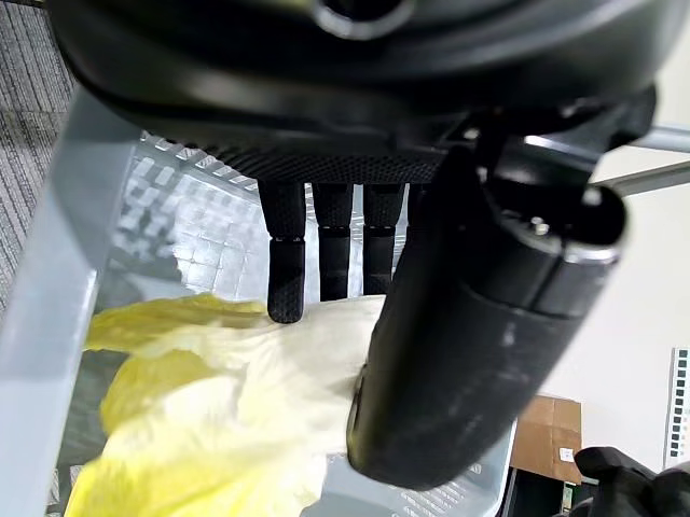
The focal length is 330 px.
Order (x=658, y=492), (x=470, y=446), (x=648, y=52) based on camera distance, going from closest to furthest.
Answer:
(x=648, y=52) → (x=470, y=446) → (x=658, y=492)

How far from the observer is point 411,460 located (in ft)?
0.258

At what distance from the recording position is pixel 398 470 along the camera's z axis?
0.272ft

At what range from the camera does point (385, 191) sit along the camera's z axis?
136mm

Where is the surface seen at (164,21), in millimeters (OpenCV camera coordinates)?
(-24, -31, 40)

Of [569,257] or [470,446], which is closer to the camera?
[569,257]

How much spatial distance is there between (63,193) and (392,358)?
0.101 meters

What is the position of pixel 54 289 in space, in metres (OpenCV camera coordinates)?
(-0.084, 0.004, 0.088)

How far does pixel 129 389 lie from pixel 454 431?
12.6 centimetres

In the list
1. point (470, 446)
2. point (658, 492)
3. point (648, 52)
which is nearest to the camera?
point (648, 52)

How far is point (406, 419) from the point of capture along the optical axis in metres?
0.071

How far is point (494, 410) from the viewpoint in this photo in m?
0.064

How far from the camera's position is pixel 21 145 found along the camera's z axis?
52.7cm

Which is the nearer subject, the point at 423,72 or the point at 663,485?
the point at 423,72

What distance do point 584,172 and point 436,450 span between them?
6.3 cm

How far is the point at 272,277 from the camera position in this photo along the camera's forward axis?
0.443 ft

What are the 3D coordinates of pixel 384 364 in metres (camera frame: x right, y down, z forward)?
(0.005, 0.020, 0.070)

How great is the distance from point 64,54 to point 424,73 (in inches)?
2.11

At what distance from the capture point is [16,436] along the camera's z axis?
0.083 m

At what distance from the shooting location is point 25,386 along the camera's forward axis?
3.29 inches

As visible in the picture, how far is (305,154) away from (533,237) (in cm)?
5.0

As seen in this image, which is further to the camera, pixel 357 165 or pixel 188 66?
pixel 357 165
